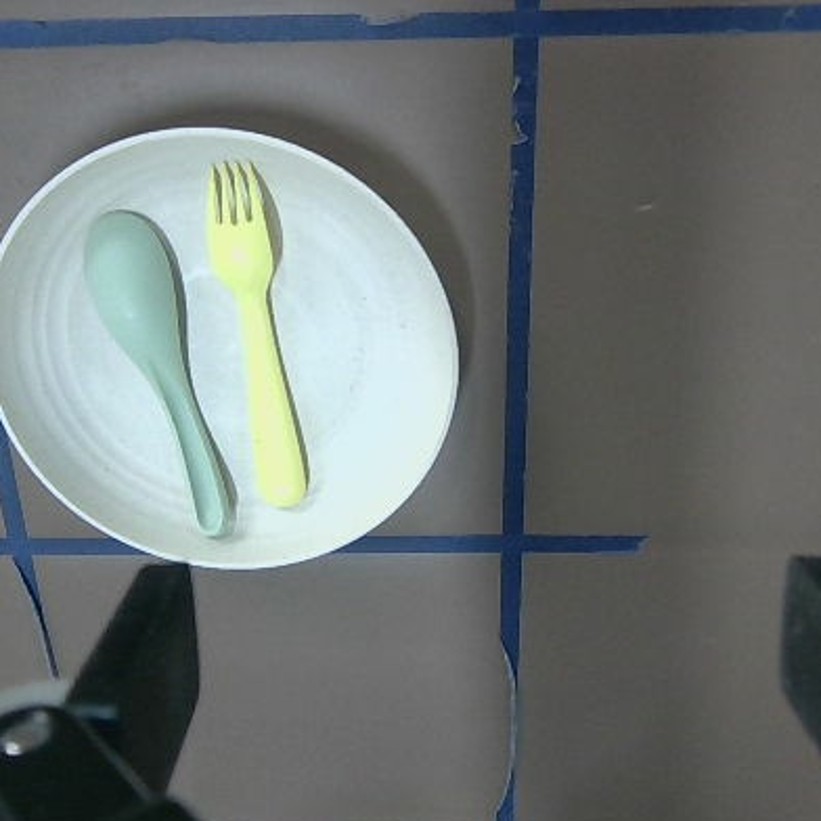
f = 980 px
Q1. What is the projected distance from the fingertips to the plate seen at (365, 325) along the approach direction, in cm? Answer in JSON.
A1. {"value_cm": 26.6}

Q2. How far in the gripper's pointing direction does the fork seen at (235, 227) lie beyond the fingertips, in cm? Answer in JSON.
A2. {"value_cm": 24.5}

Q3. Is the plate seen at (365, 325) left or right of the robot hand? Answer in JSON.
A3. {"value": "left"}

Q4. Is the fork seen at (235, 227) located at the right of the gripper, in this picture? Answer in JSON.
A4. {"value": false}

